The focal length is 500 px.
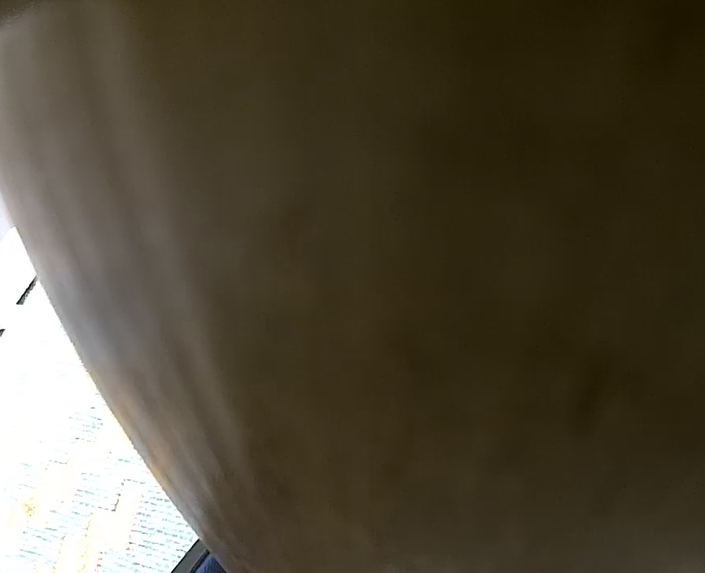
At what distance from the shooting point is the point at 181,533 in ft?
0.390

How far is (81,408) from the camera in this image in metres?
0.152

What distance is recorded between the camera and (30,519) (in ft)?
0.392

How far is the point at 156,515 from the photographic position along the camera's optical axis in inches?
4.84

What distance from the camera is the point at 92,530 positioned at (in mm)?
118

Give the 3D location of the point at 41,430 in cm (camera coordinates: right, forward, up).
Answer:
(-11.0, 14.5, -4.2)

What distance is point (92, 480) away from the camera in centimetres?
13.1

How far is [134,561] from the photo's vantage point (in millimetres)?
112

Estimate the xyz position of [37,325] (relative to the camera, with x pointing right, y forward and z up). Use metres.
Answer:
(-0.136, 0.185, -0.008)

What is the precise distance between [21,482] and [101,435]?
0.034 metres

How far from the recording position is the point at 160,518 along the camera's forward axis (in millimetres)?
122

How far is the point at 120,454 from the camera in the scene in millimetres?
138

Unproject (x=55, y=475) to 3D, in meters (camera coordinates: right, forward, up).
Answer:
(-0.098, 0.132, -0.053)
